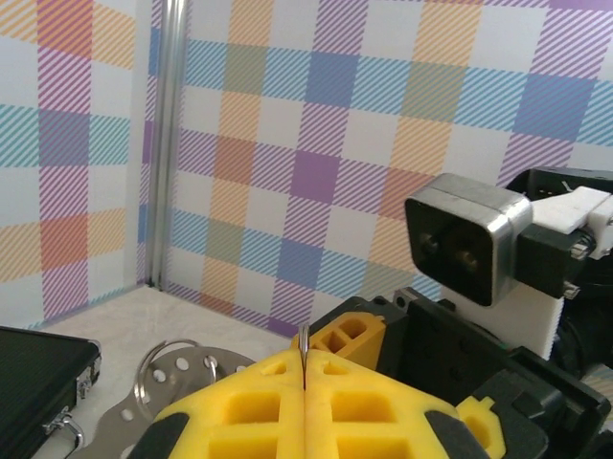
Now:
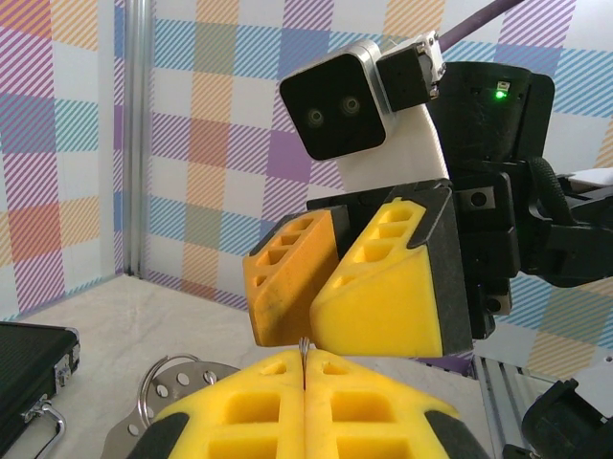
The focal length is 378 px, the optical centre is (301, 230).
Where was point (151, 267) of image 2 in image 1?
[172, 279]
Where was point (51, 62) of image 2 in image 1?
[89, 80]
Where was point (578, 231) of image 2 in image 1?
moved
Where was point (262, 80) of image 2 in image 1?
[290, 101]
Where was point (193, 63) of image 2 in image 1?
[223, 83]
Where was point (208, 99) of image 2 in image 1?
[236, 118]
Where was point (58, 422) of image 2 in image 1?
[78, 435]
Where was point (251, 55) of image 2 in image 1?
[280, 77]
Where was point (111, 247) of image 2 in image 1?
[134, 258]
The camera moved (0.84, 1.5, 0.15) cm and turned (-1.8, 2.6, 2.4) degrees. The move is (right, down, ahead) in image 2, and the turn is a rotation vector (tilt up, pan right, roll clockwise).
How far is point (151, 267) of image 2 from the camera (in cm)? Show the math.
Match in image 1: (172, 279)
Lens distortion: small
Corrected for the turn = (172, 279) rotated by (1.8, -2.6, -2.4) degrees = (155, 273)
Shift in y = 273 - 267 = 6 px, too small to triangulate
Estimated depth ~ 86.7 cm
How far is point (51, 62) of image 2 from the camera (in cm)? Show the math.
Match in image 1: (89, 80)
Lens distortion: small
Corrected for the turn = (89, 80) rotated by (1.8, -2.6, -2.4) degrees = (56, 71)
Shift in y = 71 - 62 = 9 px, too small to triangulate
Estimated depth ~ 59.9 cm
